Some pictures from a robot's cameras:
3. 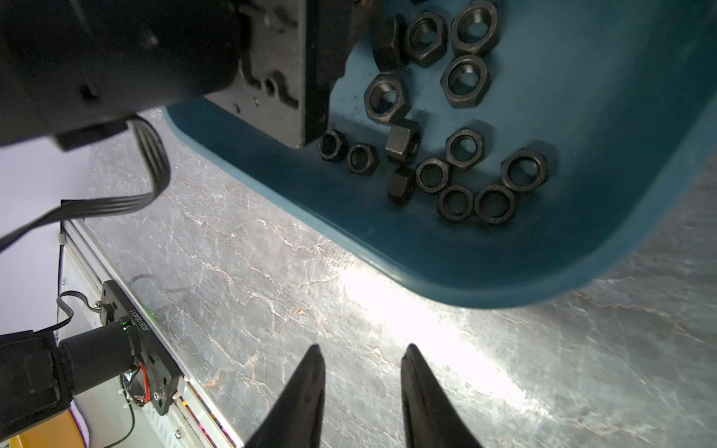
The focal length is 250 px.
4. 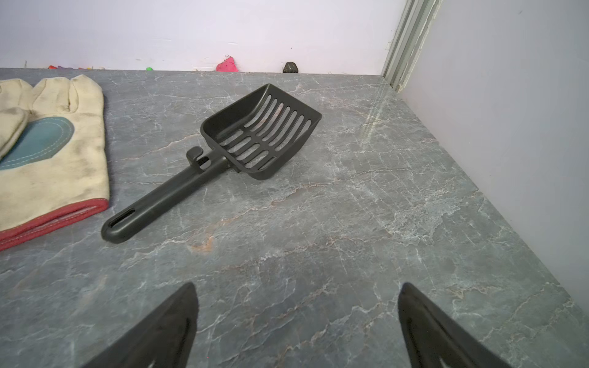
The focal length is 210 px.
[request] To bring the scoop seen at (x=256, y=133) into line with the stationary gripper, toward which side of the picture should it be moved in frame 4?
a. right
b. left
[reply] a
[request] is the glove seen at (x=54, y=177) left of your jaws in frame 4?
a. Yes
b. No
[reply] a
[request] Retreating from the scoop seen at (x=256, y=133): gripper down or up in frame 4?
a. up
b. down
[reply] b
